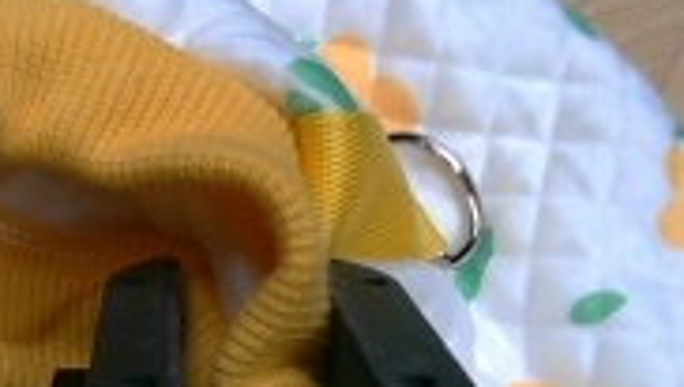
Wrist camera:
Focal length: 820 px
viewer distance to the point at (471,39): 5.5 inches
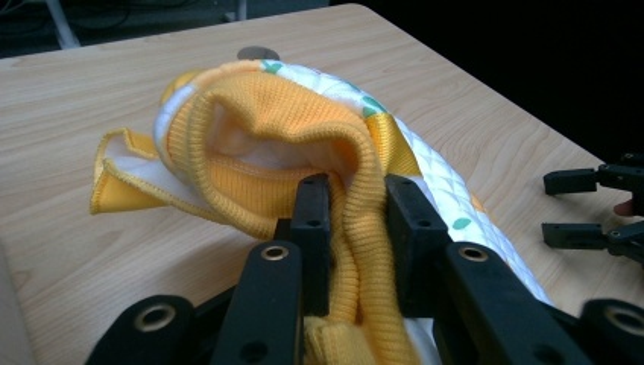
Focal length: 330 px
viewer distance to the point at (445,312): 2.8 inches
